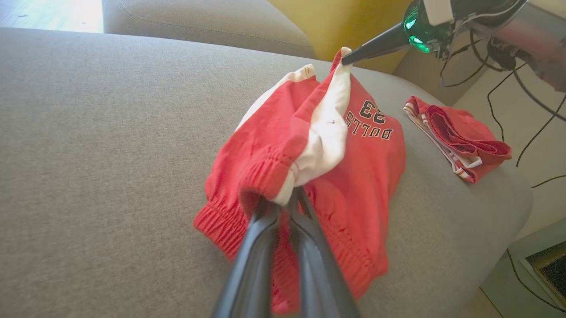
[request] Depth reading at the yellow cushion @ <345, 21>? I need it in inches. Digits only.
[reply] 26
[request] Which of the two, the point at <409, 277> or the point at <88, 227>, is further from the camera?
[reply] point at <409, 277>
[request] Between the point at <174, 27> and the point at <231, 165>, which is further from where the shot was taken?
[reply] point at <174, 27>
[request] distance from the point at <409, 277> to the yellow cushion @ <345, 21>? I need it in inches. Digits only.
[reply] 28
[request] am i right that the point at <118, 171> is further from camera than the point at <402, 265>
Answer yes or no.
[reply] No.
